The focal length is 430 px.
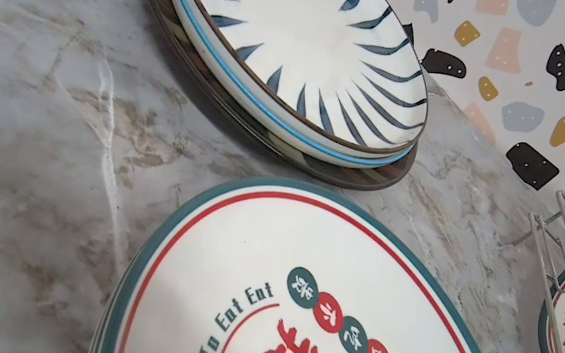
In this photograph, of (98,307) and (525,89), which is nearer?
(98,307)

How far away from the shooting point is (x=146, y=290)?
132 mm

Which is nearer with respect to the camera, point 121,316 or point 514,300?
point 121,316

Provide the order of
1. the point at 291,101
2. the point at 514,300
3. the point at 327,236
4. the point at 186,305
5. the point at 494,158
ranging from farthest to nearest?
the point at 494,158 → the point at 514,300 → the point at 291,101 → the point at 327,236 → the point at 186,305

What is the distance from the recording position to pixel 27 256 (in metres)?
0.143

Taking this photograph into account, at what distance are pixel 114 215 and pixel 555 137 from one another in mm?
518

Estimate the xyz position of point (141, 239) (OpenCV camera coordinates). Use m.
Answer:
(-0.062, 0.026, 0.178)

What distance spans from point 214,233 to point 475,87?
0.462 meters

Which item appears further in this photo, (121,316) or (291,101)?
(291,101)

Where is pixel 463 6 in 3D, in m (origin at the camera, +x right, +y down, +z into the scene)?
(0.179, -0.158, 0.515)

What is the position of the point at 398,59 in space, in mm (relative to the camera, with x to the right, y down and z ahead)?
(84, -80, 368)

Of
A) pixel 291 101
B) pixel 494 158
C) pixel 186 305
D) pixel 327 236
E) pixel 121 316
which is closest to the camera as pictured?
pixel 121 316

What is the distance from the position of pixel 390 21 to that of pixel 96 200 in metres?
0.287

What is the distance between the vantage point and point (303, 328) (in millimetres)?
184

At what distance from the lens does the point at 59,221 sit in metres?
0.158

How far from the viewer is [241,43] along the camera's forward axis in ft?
0.828

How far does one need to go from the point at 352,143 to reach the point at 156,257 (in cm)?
14.4

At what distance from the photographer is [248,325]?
165 mm

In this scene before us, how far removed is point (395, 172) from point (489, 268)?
0.453 ft

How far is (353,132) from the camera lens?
28.2 cm

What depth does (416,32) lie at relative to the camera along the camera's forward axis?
540 millimetres

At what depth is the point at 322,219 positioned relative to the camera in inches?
8.20

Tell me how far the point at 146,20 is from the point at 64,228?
14.3 centimetres
